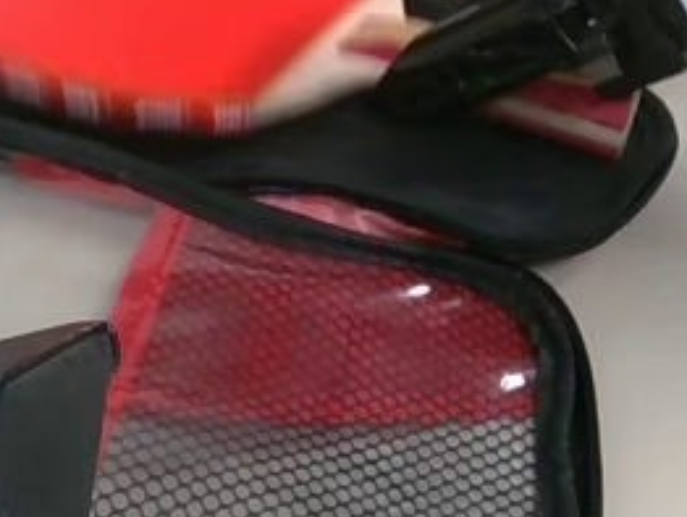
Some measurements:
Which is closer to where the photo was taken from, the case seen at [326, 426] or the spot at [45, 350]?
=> The spot at [45, 350].
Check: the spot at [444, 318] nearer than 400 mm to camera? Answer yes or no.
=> Yes.
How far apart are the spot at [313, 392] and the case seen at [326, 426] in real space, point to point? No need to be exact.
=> 11 mm.
